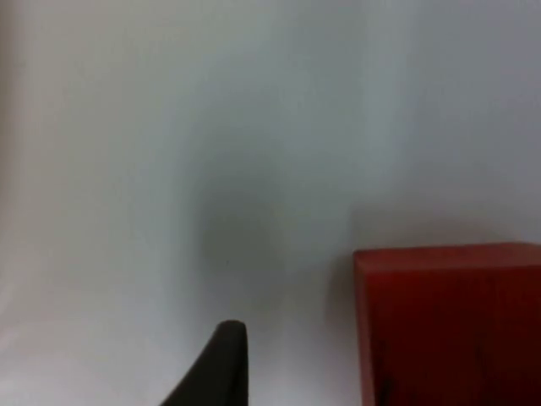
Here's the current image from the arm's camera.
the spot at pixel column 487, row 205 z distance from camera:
15.0 centimeters.
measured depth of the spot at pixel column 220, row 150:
15.9 centimeters.
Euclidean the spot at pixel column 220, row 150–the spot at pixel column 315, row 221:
3.7 centimeters.
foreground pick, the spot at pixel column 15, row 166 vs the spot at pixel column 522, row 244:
The spot at pixel column 522, row 244.
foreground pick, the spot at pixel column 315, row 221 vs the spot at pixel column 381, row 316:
The spot at pixel column 381, row 316.
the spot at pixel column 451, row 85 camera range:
15.2 centimeters.
